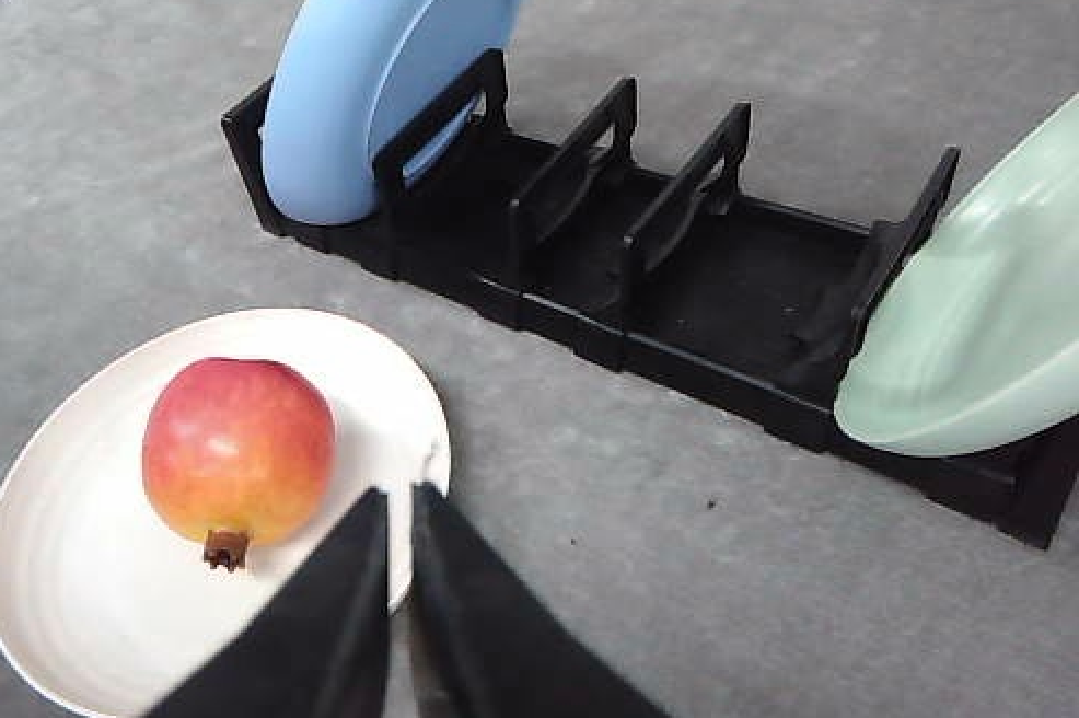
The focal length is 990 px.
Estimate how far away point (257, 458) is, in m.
0.377
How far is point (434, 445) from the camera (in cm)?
42.0
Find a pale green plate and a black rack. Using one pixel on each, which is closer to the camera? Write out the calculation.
Pale green plate: pixel (1003, 300), depth ≈ 39.0 cm
Black rack: pixel (732, 296), depth ≈ 45.8 cm
Depths: 39.0 < 45.8
Closer to the camera: pale green plate
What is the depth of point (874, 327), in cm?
39.9
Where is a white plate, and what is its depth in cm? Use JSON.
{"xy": [108, 607], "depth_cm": 40.2}
